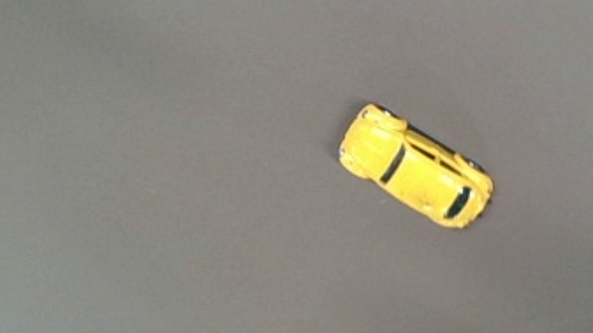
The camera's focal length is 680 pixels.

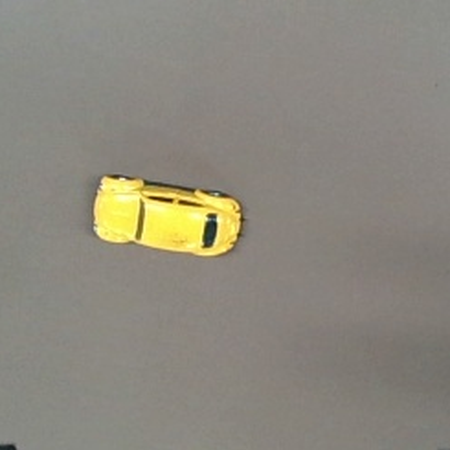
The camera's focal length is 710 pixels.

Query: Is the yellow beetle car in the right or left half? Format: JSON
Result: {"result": "left"}
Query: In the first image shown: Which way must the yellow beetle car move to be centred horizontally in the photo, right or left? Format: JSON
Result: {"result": "left"}
